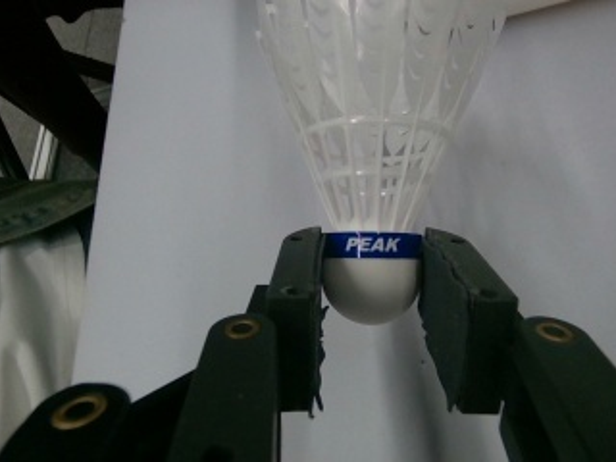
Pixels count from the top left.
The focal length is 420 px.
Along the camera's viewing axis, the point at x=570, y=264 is 12.5 centimetres out.
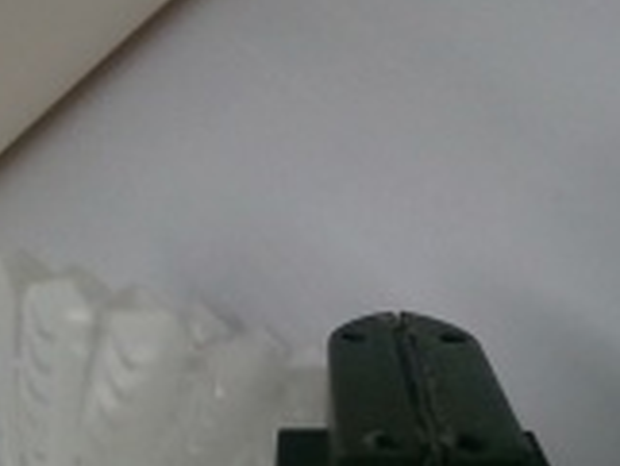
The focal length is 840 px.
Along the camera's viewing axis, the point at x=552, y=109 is 15.9 centimetres out.
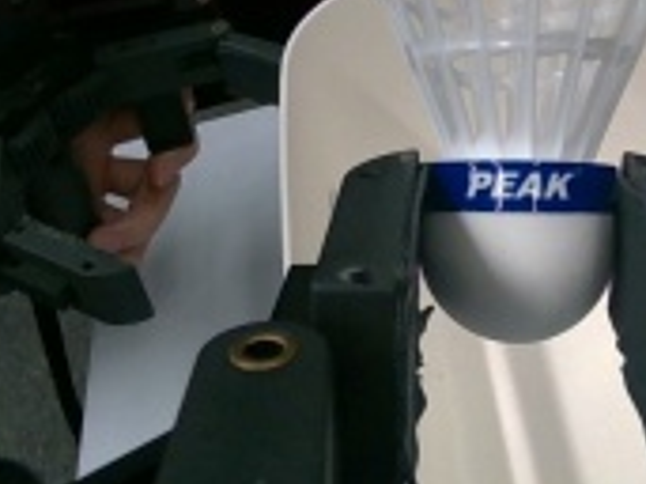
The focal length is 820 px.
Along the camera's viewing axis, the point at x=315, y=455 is 6.0 centimetres out.
